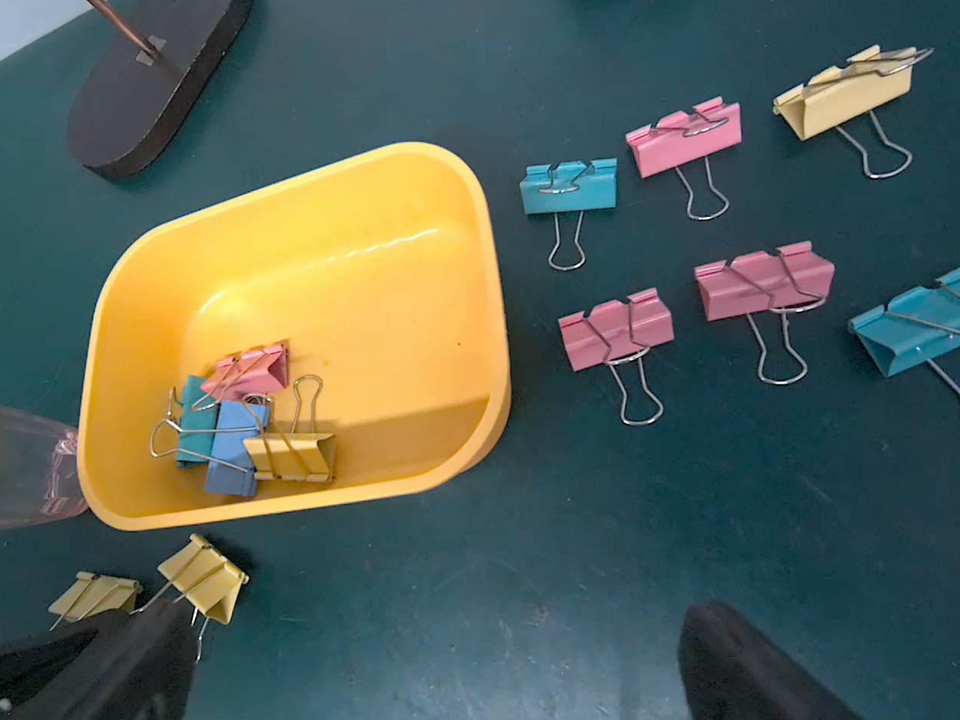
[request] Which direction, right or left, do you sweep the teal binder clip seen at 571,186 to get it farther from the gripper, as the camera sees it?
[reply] right
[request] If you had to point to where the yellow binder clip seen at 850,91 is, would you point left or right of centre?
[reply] right
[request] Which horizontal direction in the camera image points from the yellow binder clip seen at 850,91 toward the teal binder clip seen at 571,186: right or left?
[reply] left
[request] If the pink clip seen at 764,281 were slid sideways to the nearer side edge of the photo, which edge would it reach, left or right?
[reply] right
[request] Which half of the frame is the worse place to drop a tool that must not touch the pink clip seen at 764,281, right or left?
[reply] right
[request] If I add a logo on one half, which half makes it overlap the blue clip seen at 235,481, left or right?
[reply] left
